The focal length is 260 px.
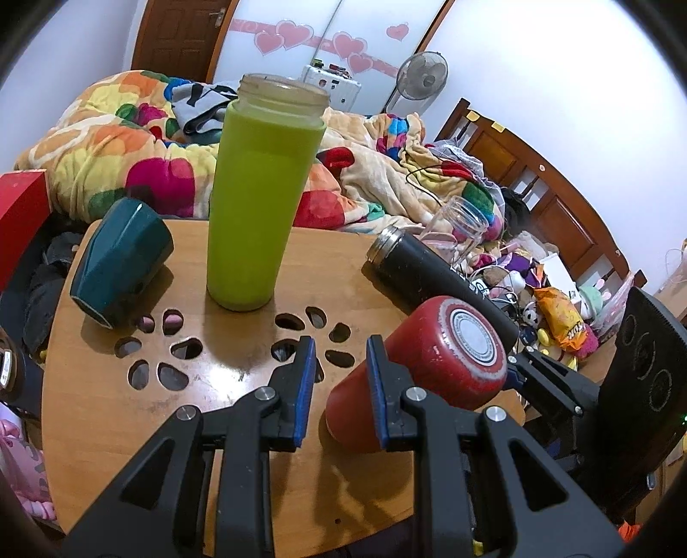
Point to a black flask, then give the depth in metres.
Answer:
[434,286], 0.280 metres

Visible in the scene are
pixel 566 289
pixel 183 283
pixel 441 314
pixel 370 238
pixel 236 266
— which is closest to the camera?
pixel 441 314

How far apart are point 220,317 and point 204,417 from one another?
154mm

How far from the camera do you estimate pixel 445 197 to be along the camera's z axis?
0.802 meters

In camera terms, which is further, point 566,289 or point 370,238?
point 566,289

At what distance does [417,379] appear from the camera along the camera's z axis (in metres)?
0.102

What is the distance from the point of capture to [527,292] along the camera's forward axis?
760mm

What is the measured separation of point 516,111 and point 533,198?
1.776ft

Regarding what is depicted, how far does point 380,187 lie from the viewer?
2.065 ft

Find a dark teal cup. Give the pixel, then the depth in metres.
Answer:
(118, 262), 0.137 metres

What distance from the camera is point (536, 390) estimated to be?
12.4 centimetres

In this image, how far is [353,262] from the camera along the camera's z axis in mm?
327

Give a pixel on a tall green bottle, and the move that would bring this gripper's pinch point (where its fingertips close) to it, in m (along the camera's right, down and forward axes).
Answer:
[260,193], offset (-0.048, -0.083, 0.012)

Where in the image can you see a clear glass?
(460,228)

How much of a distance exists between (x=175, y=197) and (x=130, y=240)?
0.279 meters

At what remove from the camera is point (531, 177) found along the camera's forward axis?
1.044m

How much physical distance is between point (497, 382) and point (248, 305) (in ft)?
0.634

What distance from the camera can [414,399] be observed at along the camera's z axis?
76 mm

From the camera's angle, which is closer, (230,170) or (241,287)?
(230,170)

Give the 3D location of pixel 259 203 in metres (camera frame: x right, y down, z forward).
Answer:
(-0.050, -0.044, 0.148)

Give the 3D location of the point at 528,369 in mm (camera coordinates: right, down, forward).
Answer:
(120, 60, 134)
